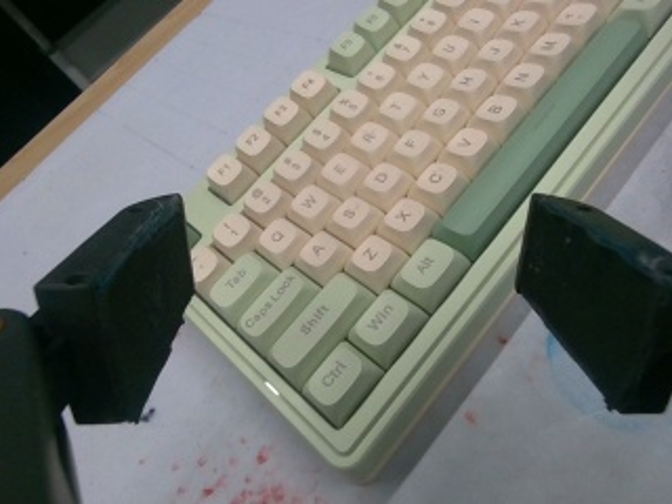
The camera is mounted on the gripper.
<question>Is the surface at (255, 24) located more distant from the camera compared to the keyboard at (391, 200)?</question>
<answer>Yes</answer>
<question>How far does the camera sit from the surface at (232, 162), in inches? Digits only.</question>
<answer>8.0</answer>
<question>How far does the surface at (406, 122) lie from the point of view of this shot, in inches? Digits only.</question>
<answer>7.5</answer>
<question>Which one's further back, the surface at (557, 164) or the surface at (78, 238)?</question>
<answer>surface at (78, 238)</answer>
